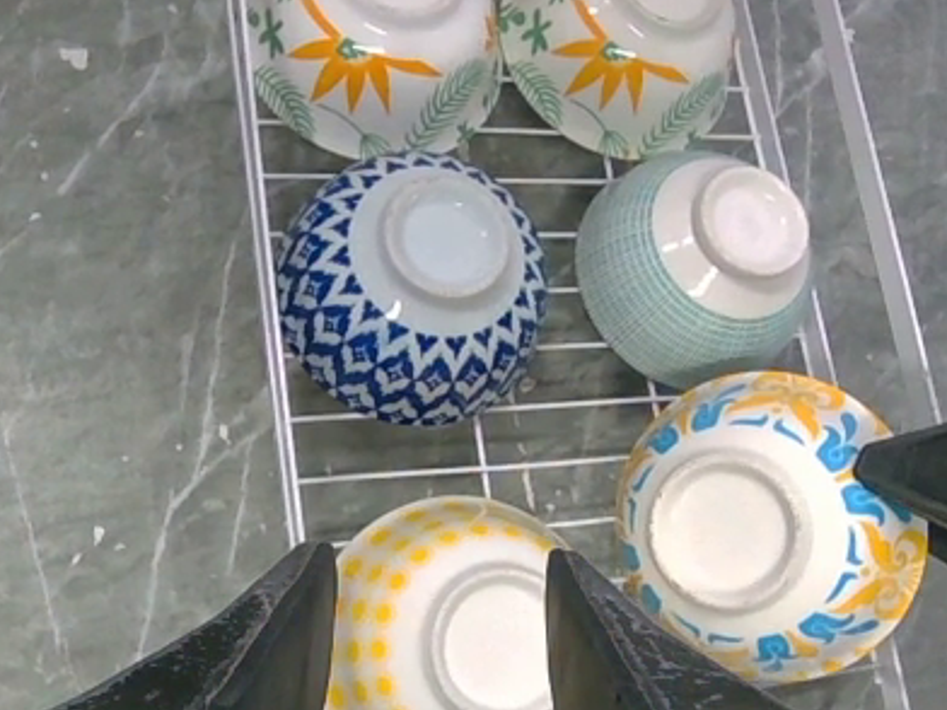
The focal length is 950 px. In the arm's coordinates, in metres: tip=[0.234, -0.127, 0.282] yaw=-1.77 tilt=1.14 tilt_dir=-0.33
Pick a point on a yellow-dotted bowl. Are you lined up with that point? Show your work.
Yellow-dotted bowl: pixel (440, 691)
Where the gripper would land, going straight down: (279, 643)
Gap right in the picture ≈ 0.046 m
Gap up in the picture ≈ -0.019 m
Picture right, in the arm's axes = (cos(yaw), sin(yaw)) = (cos(-1.77), sin(-1.77)) = (-0.198, -0.980)
Picture up, in the arm's axes = (-sin(yaw), cos(yaw)) = (0.980, -0.198)
Move = gap right × picture right + gap up × picture up = 0.046 × (-0.198, -0.980) + (-0.019) × (0.980, -0.198) = (-0.028, -0.041) m
Goal = tip + move = (0.234, -0.127) + (-0.028, -0.041) = (0.206, -0.168) m
Length of the move = √((-0.028)² + (-0.041)²) = 0.050 m
Lined up (within 0.02 m)? 0.050 ≥ 0.02, so no
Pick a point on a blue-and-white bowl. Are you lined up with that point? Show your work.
Blue-and-white bowl: pixel (414, 264)
Where the gripper would land, going straight down: (279, 643)
Gap right in the picture ≈ 0.031 m
Gap up in the picture ≈ 0.132 m
Picture right, in the arm's axes = (cos(yaw), sin(yaw)) = (cos(-1.77), sin(-1.77)) = (-0.198, -0.980)
Picture up, in the arm's axes = (-sin(yaw), cos(yaw)) = (0.980, -0.198)
Move = gap right × picture right + gap up × picture up = 0.031 × (-0.198, -0.980) + 0.132 × (0.980, -0.198) = (0.123, -0.057) m
Goal = tip + move = (0.234, -0.127) + (0.123, -0.057) = (0.357, -0.184) m
Length of the move = √(0.123² + (-0.057)²) = 0.136 m
Lined up (within 0.02 m)? 0.136 ≥ 0.02, so no
